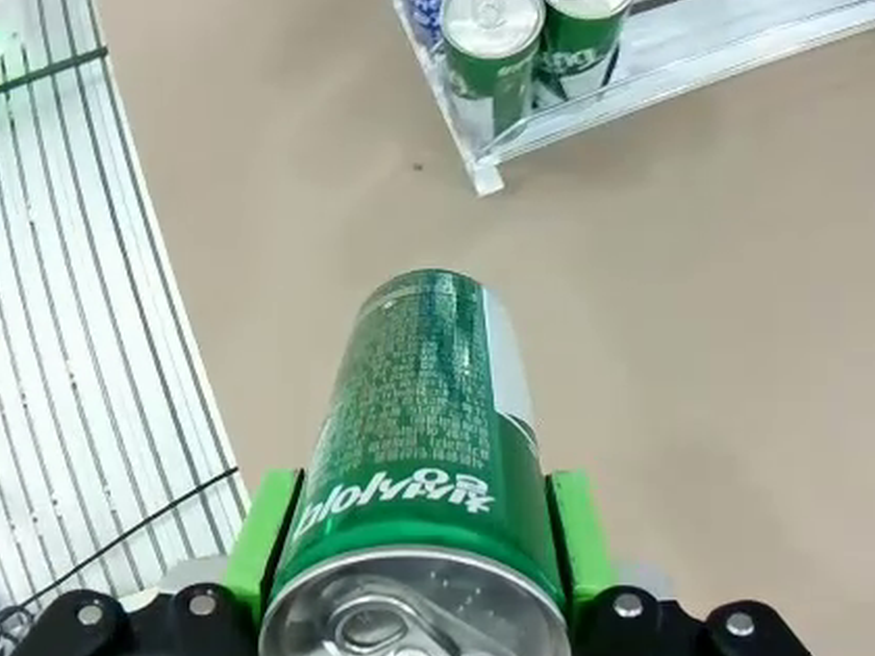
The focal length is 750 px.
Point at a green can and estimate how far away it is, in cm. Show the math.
Position in the image: (490, 5)
Edge pixels: (446, 55), (534, 55)
Span in pixels = 534 - 446 = 88 px
True span ~ 4.4 cm
Distance = focal length * true span / span in pixels = 750 * 4.4 / 88 = 37.5 cm
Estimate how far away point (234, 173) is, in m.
0.513
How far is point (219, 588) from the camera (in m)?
0.101
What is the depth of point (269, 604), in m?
0.099
